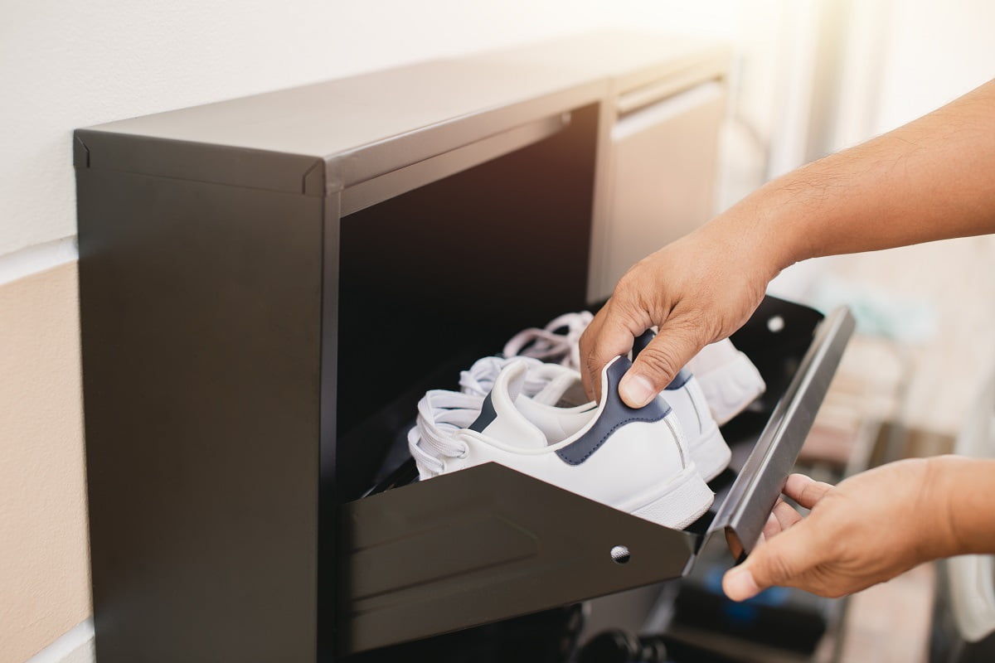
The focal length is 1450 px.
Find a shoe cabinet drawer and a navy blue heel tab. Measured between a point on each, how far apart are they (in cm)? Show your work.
Shoe cabinet drawer: pixel (570, 532), depth ≈ 92.7 cm
Navy blue heel tab: pixel (612, 417), depth ≈ 97.0 cm
Gap in the image plane ≈ 7.8 cm
Depth gap = 97.0 − 92.7 = 4.3 cm
Straight-line distance = √(gap in the image plane² + depth gap²) = √(7.8² + 4.3²) = 8.9 cm
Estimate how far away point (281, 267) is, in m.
0.91
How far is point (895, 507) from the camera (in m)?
0.94
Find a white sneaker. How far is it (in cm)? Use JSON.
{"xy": [569, 447], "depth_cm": 96.1}
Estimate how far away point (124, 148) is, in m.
0.93
